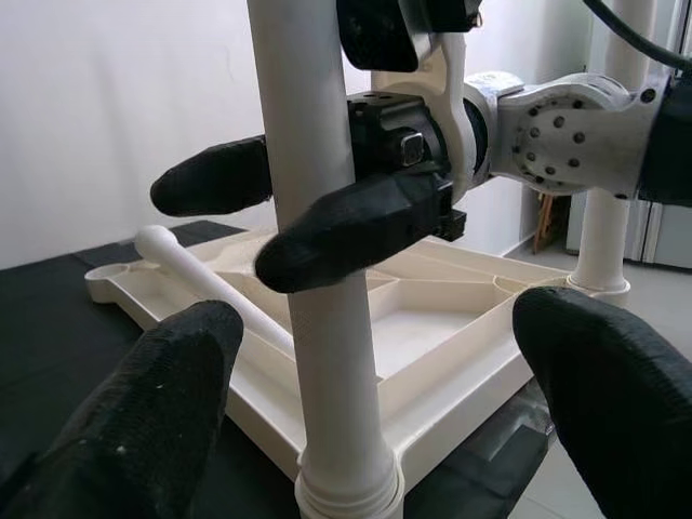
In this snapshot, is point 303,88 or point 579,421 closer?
point 579,421

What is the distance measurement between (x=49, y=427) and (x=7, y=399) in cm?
6.2

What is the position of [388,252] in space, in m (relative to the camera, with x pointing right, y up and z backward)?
(0.013, 0.002, -0.150)

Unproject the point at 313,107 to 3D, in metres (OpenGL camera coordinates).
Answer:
(-0.013, 0.052, -0.153)

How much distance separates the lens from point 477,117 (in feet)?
0.696

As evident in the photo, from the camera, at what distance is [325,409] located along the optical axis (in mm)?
195

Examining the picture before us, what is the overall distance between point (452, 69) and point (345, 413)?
15.1 cm

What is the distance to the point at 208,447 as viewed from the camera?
7.8 centimetres

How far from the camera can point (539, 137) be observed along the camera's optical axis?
0.221m

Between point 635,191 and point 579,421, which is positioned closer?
point 579,421

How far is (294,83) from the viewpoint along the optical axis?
15.0 cm

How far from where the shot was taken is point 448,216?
18.0cm

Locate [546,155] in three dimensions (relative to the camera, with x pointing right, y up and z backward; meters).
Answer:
(0.099, 0.052, -0.223)

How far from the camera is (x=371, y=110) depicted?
16.5 centimetres

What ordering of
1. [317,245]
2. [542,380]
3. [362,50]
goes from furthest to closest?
1. [362,50]
2. [317,245]
3. [542,380]

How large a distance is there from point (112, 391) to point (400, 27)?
0.454ft

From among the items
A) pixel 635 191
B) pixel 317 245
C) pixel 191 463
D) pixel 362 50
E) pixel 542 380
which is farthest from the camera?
pixel 635 191

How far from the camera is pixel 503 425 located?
0.303m

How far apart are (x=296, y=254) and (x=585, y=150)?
16.4 cm

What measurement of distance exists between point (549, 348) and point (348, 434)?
0.439 ft

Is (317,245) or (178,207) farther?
(178,207)

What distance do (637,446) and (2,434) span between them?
385mm

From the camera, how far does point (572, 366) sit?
0.080 metres
